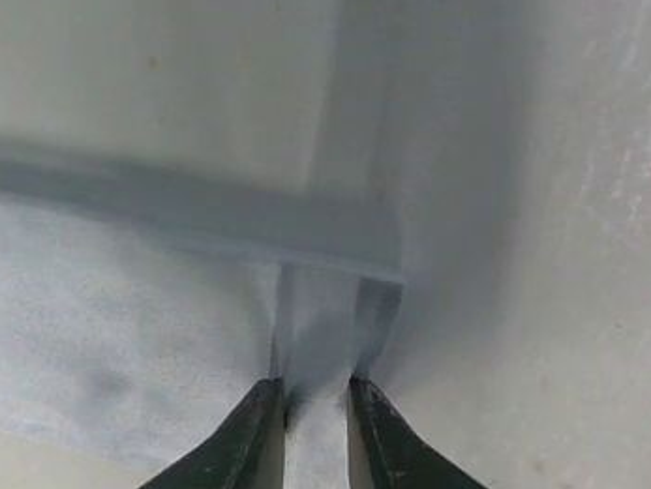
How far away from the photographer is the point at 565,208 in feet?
0.410

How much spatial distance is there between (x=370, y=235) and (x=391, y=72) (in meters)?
0.029

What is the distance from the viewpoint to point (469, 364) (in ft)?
0.461

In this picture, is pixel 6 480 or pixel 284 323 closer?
pixel 284 323

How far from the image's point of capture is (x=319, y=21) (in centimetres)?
12.3

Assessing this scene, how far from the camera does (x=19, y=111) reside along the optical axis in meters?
0.143

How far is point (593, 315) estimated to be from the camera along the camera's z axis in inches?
5.14

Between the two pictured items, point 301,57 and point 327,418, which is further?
point 327,418

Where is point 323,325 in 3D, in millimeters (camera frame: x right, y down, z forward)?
(0, 16, 144)

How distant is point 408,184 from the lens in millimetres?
130

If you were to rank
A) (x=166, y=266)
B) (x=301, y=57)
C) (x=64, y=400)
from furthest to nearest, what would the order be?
(x=64, y=400)
(x=166, y=266)
(x=301, y=57)

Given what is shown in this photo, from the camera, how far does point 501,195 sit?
127mm

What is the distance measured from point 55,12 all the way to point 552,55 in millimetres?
85

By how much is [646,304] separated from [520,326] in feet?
0.072

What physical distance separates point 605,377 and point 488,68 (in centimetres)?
6.1

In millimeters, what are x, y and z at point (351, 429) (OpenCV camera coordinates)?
(5, 33, 128)

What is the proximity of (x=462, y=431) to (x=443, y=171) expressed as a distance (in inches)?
2.15

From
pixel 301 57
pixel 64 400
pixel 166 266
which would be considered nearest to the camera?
pixel 301 57

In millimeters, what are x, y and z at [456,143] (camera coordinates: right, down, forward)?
(22, -17, 125)

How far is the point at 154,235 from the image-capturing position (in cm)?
14.4

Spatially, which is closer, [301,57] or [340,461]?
[301,57]

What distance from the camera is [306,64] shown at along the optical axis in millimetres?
126

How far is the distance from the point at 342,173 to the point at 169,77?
0.035m
